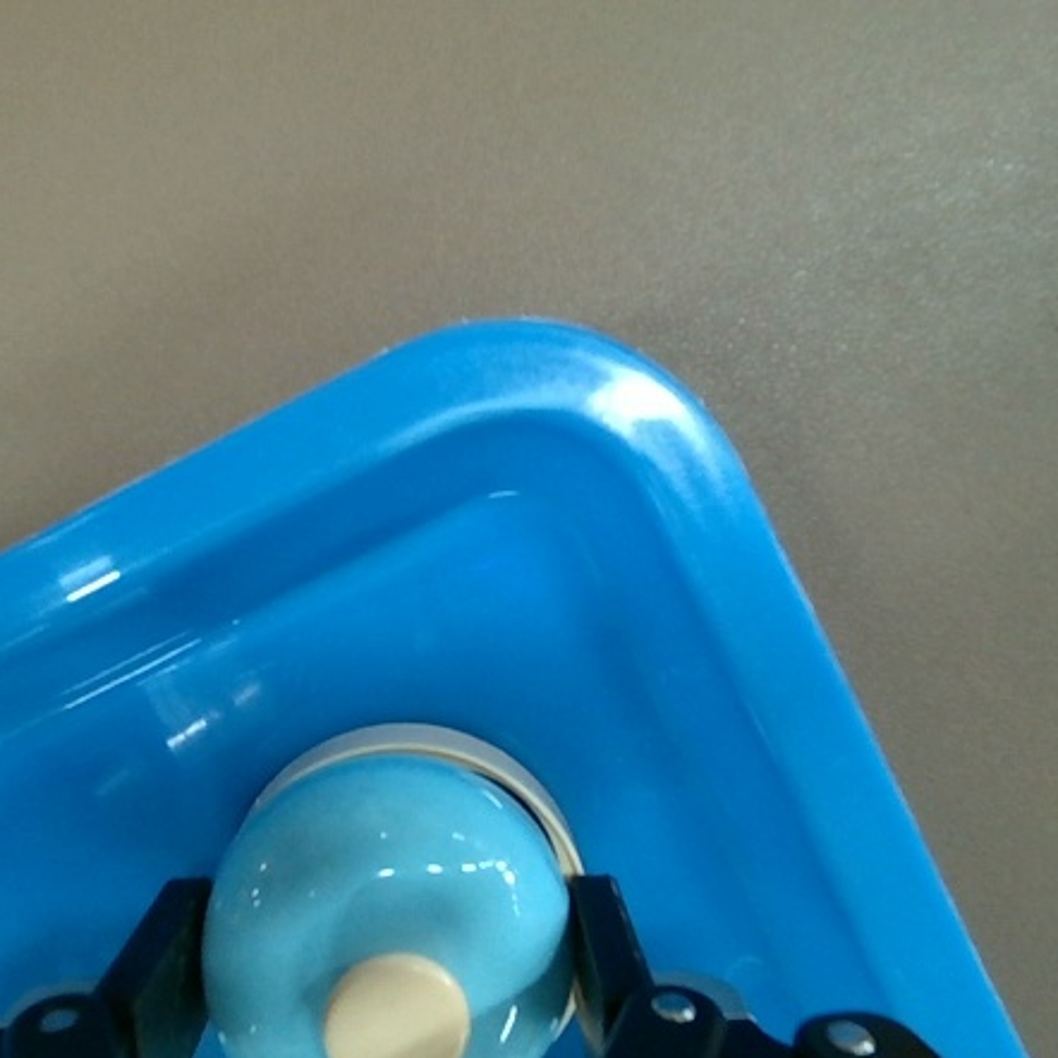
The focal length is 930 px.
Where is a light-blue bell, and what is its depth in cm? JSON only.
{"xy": [362, 862], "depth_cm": 12.6}
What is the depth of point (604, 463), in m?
0.14
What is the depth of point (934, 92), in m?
0.15
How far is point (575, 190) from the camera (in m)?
0.16
